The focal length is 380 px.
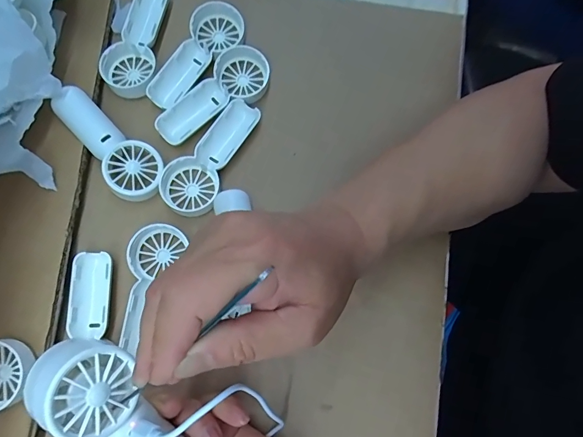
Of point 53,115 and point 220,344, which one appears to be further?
point 53,115

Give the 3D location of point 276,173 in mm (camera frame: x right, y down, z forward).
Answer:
(-14, -39, 341)

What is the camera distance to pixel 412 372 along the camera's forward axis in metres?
0.30

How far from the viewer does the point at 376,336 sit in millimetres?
300

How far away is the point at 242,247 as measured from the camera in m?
0.17

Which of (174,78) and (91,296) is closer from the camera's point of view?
(91,296)

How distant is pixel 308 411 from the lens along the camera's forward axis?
287 millimetres

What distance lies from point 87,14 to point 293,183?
246 millimetres

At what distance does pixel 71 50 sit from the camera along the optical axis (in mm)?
346

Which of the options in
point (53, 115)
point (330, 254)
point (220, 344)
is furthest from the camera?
point (53, 115)

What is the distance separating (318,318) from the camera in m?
0.18

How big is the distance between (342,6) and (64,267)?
35.5cm

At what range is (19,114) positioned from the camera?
0.30m

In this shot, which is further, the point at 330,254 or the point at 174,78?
the point at 174,78

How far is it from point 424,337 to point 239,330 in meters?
0.20

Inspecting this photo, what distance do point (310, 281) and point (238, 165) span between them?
188 mm

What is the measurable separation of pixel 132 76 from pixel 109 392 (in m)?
0.27

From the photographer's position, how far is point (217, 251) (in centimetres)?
16.4

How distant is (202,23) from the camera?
36.5 cm

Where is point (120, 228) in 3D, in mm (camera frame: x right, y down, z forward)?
(-147, 10, 323)

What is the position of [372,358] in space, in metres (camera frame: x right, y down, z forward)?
(0.064, 0.110, 0.295)

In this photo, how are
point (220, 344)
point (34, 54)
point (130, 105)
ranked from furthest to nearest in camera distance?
point (130, 105)
point (34, 54)
point (220, 344)

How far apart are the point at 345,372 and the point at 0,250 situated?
0.30 m
